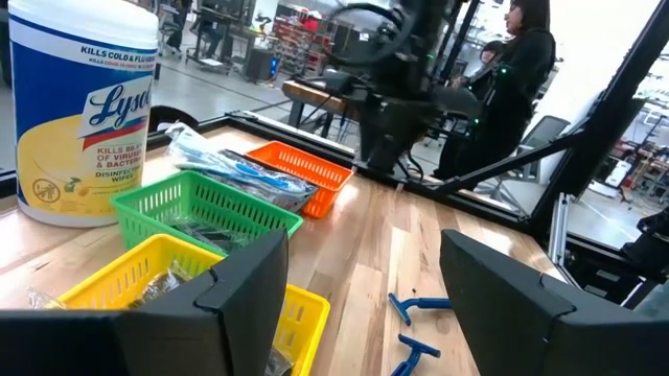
Where does the green tray at (189,194) sit laterally compared with the fingertips? No need to be exact.
Left: 19 cm
Teleop check: in the wrist view, should I jog up or down to line up with the yellow tray at (112,287), and how far? No need to be exact.
Down: 9 cm
lateral offset of the yellow tray at (112,287) from the gripper fingers? No need to be exact.
Left: 17 cm
Find the depth of the yellow tray at (112,287). No need to be exact.
About 24 cm
How much approach distance remains between the fingertips and the green tray at (189,194)? No need to be exact.
About 28 cm
